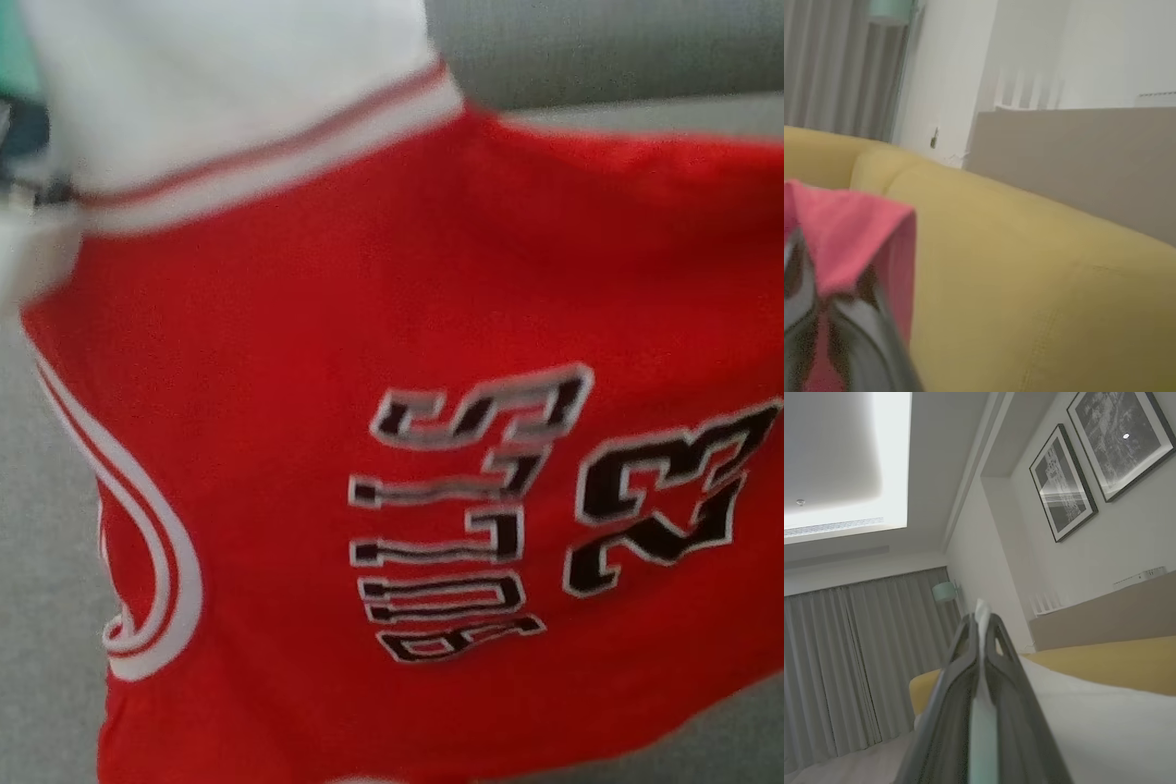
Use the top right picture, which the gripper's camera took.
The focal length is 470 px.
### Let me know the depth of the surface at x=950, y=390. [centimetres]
75.0 cm.

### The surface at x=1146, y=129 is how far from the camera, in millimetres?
990 mm.

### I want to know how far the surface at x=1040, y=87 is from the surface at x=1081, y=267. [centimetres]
137.4 cm.

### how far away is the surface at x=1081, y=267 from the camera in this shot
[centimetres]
63.8 cm.

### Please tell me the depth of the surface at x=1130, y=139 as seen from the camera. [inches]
40.5 in.

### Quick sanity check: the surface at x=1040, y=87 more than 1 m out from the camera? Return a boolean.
True

